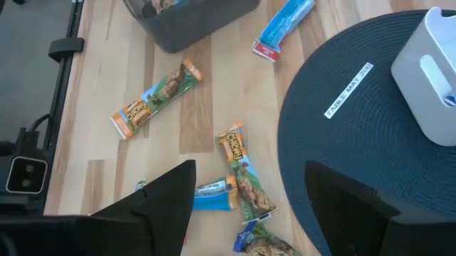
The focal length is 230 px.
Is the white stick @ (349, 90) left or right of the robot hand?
Going by the photo, right.
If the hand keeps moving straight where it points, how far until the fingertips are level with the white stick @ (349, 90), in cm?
It's 20.4 cm.
